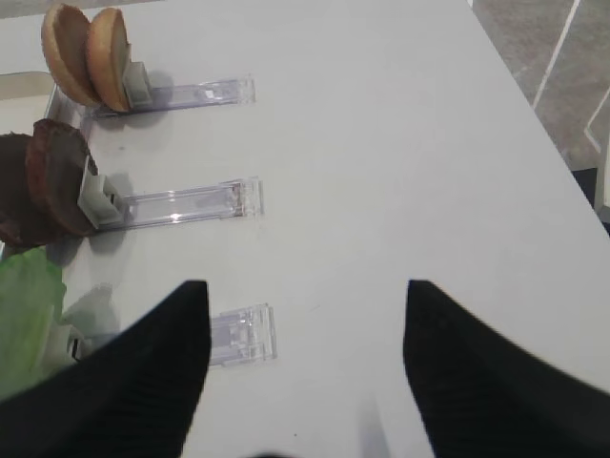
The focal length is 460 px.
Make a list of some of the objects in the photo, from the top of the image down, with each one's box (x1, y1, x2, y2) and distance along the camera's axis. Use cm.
1. toy burger bun: [41, 4, 101, 106], 41.0 cm
2. toy burger bun: [86, 8, 130, 112], 41.2 cm
3. clear plastic rail: [90, 76, 255, 118], 50.1 cm
4. clear plastic rail: [98, 177, 262, 231], 41.3 cm
5. green toy lettuce: [0, 248, 66, 400], 29.3 cm
6. clear plastic rail: [210, 304, 276, 366], 33.6 cm

